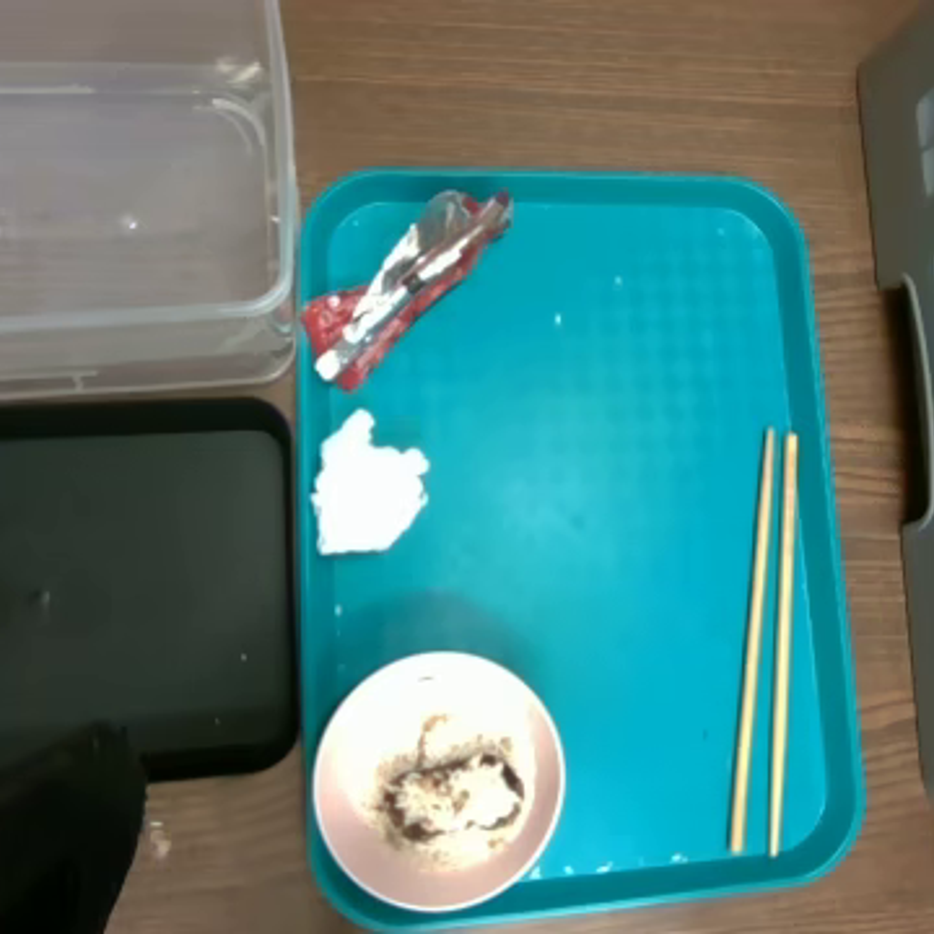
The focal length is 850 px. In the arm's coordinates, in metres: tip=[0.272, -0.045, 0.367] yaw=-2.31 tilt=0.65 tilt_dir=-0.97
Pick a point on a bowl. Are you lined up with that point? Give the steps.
Bowl: pixel (450, 686)
Where the gripper would land if it went straight down: (425, 653)
Gap right in the image ≈ 0.013 m
Gap up in the image ≈ -0.018 m
Image right, in the arm's axes = (cos(yaw), sin(yaw)) = (cos(-2.31), sin(-2.31)) = (-0.674, -0.739)
Image up, in the arm's axes = (-sin(yaw), cos(yaw)) = (0.739, -0.674)
Move = gap right × image right + gap up × image up = 0.013 × (-0.674, -0.739) + (-0.018) × (0.739, -0.674) = (-0.022, 0.003) m
Goal = tip + move = (0.272, -0.045) + (-0.022, 0.003) = (0.250, -0.042) m
Length of the move = √((-0.022)² + 0.003²) = 0.022 m
Lined up (within 0.02 m)? 0.022 ≥ 0.02, so no
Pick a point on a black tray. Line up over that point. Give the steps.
Black tray: pixel (6, 569)
Where the gripper would land if it went straight down: (425, 653)
Gap right in the image ≈ -0.215 m
Gap up in the image ≈ 0.038 m
Image right, in the arm's axes = (cos(yaw), sin(yaw)) = (cos(-2.31), sin(-2.31)) = (-0.674, -0.739)
Image up, in the arm's axes = (-sin(yaw), cos(yaw)) = (0.739, -0.674)
Move = gap right × image right + gap up × image up = -0.215 × (-0.674, -0.739) + 0.038 × (0.739, -0.674) = (0.173, 0.133) m
Goal = tip + move = (0.272, -0.045) + (0.173, 0.133) = (0.445, 0.088) m
Length of the move = √(0.173² + 0.133²) = 0.218 m
Lined up already (within 0.02 m)? 0.218 ≥ 0.02, so no
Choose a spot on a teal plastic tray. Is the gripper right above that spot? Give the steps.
Teal plastic tray: pixel (592, 377)
Where the gripper would land if it went straight down: (425, 653)
Gap right in the image ≈ 0.093 m
Gap up in the image ≈ 0.158 m
Image right, in the arm's axes = (cos(yaw), sin(yaw)) = (cos(-2.31), sin(-2.31)) = (-0.674, -0.739)
Image up, in the arm's axes = (-sin(yaw), cos(yaw)) = (0.739, -0.674)
Move = gap right × image right + gap up × image up = 0.093 × (-0.674, -0.739) + 0.158 × (0.739, -0.674) = (0.054, -0.175) m
Goal = tip + move = (0.272, -0.045) + (0.054, -0.175) = (0.326, -0.220) m
Length of the move = √(0.054² + (-0.175)²) = 0.183 m
Lined up (within 0.02 m)? 0.183 ≥ 0.02, so no
